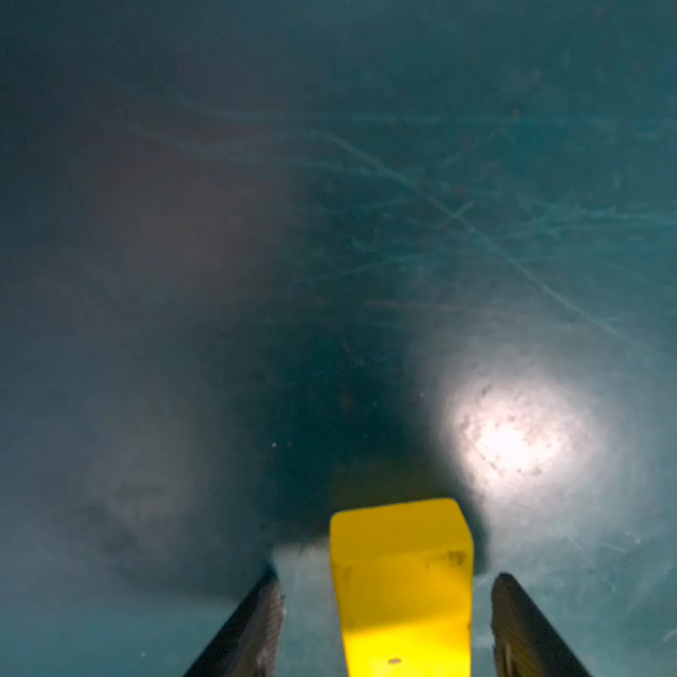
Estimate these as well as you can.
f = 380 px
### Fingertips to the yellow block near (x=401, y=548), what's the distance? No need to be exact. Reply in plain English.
Straight-line range from the fingertips to the yellow block near (x=401, y=548): 2cm.

